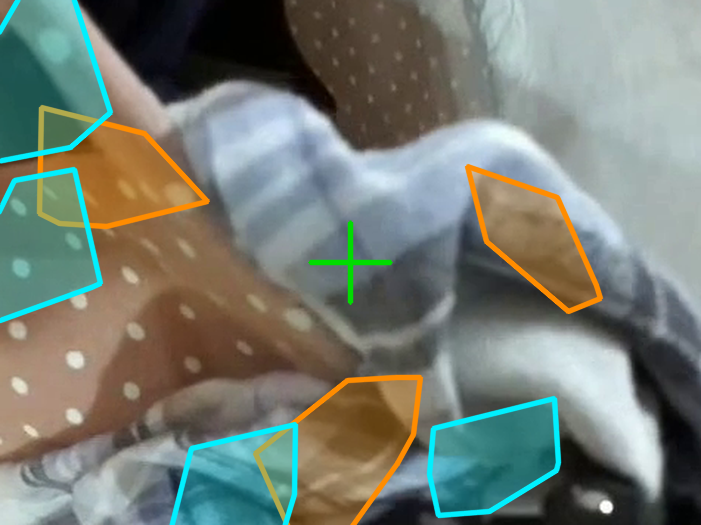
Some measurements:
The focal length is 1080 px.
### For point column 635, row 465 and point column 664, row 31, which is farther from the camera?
point column 664, row 31

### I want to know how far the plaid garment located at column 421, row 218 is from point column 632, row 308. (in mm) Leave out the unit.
31

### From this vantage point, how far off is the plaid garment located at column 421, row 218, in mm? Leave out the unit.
126

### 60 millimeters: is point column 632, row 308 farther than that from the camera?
yes

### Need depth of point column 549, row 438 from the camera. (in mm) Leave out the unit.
142

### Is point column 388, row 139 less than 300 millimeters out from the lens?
no

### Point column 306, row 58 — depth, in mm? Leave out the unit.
575

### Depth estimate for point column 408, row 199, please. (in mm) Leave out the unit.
126

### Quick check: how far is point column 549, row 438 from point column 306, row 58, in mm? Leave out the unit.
454

